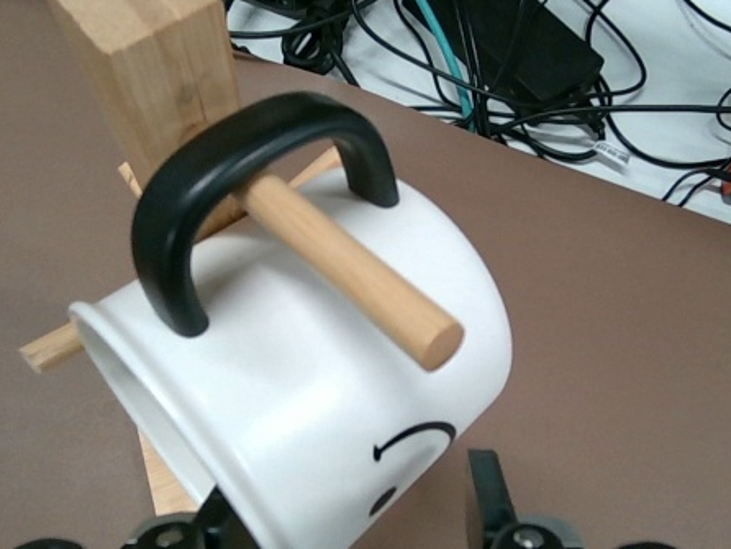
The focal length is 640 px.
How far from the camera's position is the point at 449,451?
16.63 inches

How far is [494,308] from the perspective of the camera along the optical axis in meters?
0.161

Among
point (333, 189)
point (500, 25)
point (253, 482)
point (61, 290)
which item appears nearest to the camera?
point (253, 482)

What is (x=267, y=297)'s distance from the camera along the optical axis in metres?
0.145

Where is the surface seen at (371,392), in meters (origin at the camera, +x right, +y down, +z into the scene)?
(0.001, 0.026, 0.144)

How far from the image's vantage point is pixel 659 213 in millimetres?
507

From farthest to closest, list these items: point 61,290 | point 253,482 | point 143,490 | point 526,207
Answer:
point 526,207, point 61,290, point 143,490, point 253,482

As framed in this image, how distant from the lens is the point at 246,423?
0.433ft

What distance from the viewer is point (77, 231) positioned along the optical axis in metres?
0.474

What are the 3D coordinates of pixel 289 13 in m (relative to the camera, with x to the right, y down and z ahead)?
(-0.068, -0.235, 0.572)

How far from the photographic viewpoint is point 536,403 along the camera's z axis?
0.439m

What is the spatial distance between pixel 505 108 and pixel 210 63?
1.472 ft

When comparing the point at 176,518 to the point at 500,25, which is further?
the point at 500,25

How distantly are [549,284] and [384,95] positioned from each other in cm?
21.6

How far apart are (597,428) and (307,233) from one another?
0.377 m

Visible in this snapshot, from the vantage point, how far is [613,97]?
0.565 m

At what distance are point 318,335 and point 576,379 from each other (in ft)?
1.152

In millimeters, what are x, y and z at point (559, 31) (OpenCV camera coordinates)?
(173, -216, 549)

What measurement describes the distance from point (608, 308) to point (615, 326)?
0.015 m

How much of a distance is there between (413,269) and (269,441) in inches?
2.02

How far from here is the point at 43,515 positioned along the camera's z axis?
395mm

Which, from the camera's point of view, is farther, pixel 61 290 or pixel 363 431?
pixel 61 290
